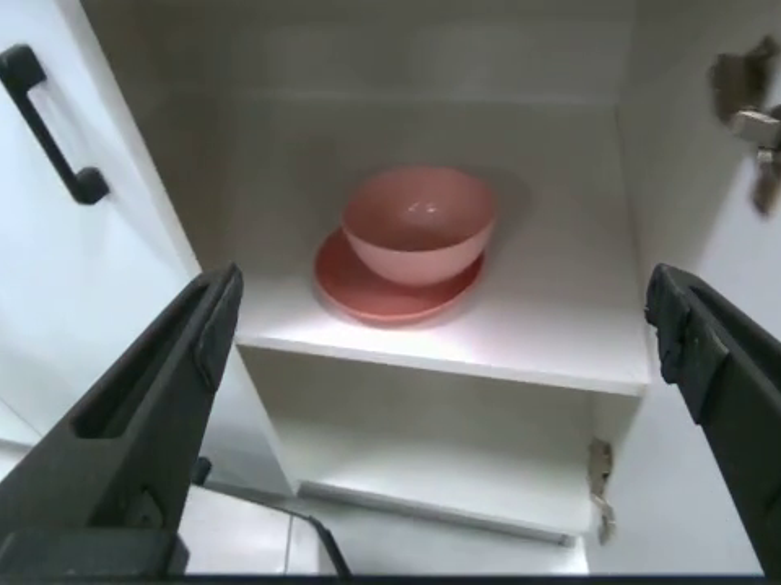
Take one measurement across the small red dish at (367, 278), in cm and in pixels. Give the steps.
Actual span: about 14.3 cm
Edges: (315, 269), (461, 295)
Span in pixels = sqrt((461 - 315)^2 + (295 - 269)^2) = 148 px
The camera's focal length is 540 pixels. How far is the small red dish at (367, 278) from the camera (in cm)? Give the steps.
Distance from the camera = focal length * actual span / span in pixels = 540 * 14.3 / 148 = 52.2 cm
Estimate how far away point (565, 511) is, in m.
0.63
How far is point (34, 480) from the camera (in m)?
0.07
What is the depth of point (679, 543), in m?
0.40
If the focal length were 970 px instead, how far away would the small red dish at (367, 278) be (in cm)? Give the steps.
Distance from the camera = focal length * actual span / span in pixels = 970 * 14.3 / 148 = 93.7 cm
